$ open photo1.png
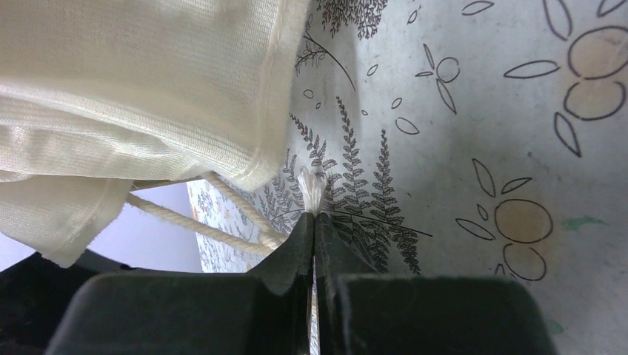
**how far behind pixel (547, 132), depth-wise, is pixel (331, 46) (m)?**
0.058 m.

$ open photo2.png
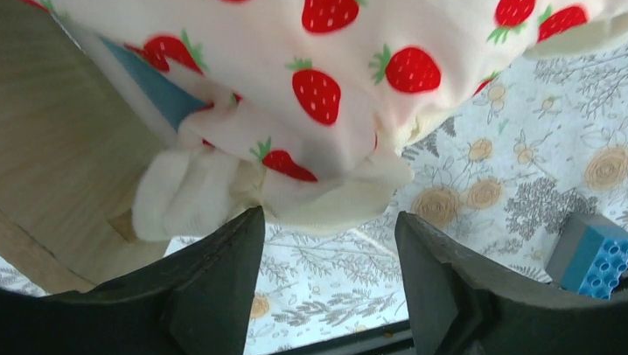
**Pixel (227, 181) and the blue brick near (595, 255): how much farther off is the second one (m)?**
0.149 m.

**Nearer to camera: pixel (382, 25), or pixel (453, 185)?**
Pixel (382, 25).

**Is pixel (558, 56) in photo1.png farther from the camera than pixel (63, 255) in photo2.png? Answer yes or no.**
No.

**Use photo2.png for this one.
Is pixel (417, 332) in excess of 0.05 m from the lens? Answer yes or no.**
Yes.

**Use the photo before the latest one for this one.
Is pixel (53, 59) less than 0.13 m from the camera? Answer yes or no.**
Yes.

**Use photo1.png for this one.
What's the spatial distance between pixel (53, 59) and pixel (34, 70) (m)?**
0.005 m.

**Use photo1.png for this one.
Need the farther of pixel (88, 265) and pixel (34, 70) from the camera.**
Pixel (88, 265).

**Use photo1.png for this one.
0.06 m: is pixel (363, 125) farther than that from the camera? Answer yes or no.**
Yes.

